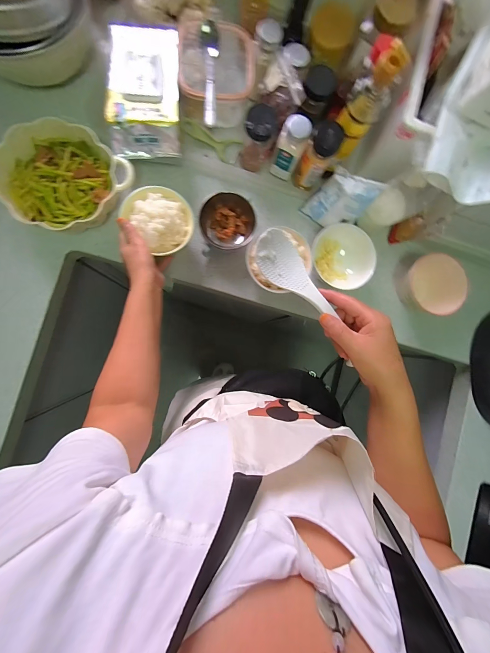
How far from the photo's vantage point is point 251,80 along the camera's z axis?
50.0 centimetres

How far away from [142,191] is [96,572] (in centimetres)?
49.5

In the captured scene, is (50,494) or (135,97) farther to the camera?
(135,97)

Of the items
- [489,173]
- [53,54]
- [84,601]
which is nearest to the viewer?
[84,601]

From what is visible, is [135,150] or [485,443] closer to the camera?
[135,150]

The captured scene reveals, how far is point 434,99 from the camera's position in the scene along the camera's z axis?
1.559 feet

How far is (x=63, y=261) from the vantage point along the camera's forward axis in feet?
1.726

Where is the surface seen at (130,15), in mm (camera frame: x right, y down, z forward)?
(-224, -608, 539)

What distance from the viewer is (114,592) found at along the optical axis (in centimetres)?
14.3

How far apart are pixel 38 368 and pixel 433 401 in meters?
0.966

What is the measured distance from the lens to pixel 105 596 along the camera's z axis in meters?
0.142

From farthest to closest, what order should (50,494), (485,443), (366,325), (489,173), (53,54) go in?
(485,443)
(53,54)
(489,173)
(366,325)
(50,494)

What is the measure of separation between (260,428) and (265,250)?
0.663 ft

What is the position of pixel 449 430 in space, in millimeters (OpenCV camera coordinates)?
(488, 248, 657)

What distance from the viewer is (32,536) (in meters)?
0.148

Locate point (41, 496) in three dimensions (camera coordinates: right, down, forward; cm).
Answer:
(-12.5, 10.5, 16.9)

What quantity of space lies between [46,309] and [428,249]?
79.4 cm

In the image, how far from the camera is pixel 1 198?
1.478 ft

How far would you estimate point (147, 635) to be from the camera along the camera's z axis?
132mm

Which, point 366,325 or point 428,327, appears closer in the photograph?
point 366,325

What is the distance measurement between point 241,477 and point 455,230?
688mm

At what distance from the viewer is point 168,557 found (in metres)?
0.161

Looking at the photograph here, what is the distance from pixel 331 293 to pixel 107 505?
0.298 metres
